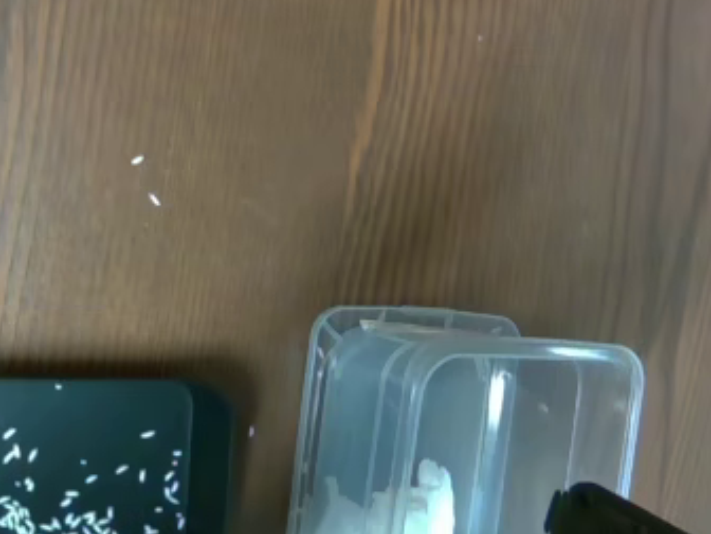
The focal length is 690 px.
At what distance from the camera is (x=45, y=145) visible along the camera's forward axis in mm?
315

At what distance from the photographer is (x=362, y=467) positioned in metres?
0.344

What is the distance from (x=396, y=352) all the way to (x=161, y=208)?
138mm

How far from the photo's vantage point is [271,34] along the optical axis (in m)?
0.366

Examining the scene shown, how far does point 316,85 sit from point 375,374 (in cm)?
16.0

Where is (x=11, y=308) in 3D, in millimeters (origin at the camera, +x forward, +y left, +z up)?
(313, 167, -20)

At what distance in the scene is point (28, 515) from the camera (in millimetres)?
320

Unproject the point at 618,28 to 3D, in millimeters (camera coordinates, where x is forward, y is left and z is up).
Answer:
(481, -168, 155)

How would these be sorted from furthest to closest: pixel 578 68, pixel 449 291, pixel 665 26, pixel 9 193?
pixel 665 26, pixel 578 68, pixel 449 291, pixel 9 193

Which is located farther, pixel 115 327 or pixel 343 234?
pixel 343 234

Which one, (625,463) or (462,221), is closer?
(625,463)

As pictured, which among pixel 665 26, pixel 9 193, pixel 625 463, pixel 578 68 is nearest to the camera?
pixel 9 193

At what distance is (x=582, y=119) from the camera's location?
18.59 inches

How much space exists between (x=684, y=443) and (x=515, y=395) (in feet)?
0.635

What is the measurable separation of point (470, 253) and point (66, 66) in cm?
25.7

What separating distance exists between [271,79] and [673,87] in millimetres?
296

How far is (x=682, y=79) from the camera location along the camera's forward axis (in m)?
0.512

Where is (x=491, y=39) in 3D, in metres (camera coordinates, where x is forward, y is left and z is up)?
(0.433, -0.080, 0.137)

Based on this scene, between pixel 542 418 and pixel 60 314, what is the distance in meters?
0.271

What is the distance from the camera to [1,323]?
311 mm

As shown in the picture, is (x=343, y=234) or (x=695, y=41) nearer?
(x=343, y=234)

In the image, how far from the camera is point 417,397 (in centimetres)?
29.9

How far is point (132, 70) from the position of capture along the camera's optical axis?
0.332m
